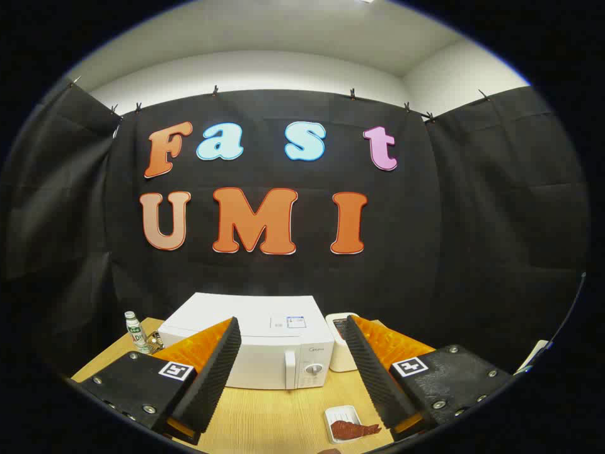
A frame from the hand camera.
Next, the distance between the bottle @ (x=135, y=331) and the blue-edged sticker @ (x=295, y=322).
53 centimeters
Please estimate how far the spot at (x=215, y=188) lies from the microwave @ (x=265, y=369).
79 centimeters
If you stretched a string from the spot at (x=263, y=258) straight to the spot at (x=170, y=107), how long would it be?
109 centimeters
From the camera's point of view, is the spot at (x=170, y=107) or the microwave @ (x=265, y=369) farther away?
The spot at (x=170, y=107)
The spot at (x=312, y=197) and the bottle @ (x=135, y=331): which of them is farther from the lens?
The spot at (x=312, y=197)
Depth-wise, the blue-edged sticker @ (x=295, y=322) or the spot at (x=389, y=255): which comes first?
The blue-edged sticker @ (x=295, y=322)
